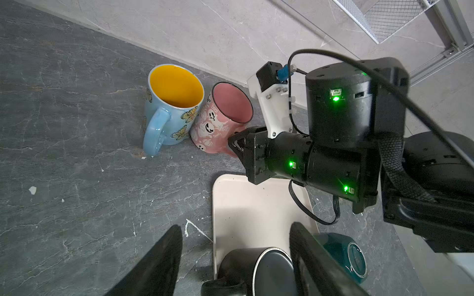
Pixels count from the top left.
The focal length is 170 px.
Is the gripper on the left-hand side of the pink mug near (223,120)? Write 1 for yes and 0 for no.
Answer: 0
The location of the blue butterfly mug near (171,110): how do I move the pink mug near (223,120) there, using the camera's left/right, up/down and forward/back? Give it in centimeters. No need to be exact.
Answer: 7 cm to the left / 1 cm up / 4 cm back
